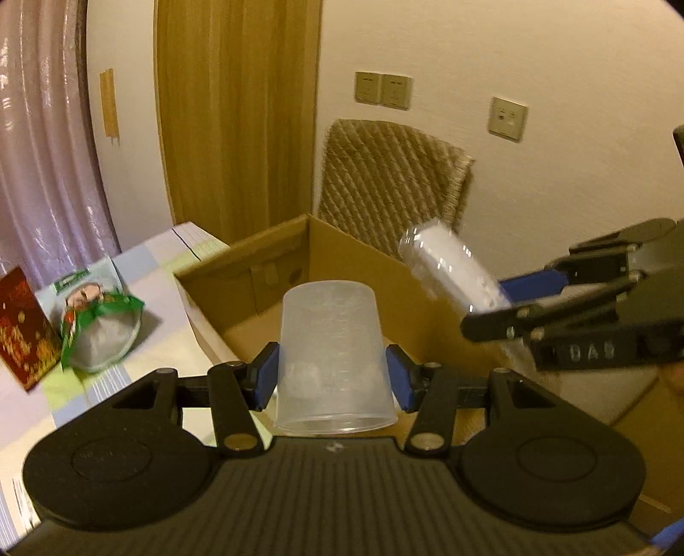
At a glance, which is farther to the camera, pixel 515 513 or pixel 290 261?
pixel 290 261

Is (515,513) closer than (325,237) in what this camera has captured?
Yes

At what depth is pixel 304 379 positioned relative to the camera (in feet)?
0.397

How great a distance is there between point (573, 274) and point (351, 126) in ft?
2.360

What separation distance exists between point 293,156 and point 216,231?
1.032 ft

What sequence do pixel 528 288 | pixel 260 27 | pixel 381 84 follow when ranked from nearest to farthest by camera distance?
pixel 528 288 < pixel 260 27 < pixel 381 84

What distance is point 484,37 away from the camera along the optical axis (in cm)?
49.3

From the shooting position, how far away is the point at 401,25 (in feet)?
1.919

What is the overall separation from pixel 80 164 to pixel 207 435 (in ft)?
4.067

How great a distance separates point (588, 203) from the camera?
523 mm

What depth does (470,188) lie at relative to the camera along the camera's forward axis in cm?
69.8

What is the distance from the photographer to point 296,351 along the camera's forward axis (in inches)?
5.10

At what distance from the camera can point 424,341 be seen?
14.61 inches

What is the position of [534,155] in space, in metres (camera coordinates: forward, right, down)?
(0.561, 0.435, -0.257)

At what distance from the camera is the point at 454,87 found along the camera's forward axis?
23.57 inches

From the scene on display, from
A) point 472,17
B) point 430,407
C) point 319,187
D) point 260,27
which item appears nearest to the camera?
point 430,407

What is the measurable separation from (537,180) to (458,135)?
21.2 centimetres

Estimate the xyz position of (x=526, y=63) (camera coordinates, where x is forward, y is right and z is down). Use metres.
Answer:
(0.468, 0.402, -0.439)

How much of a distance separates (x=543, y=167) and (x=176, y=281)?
2.347 feet

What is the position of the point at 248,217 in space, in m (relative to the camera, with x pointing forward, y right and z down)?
(0.833, -0.234, -0.149)

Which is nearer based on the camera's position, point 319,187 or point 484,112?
point 484,112

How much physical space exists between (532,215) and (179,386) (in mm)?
760

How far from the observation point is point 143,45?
0.440 metres
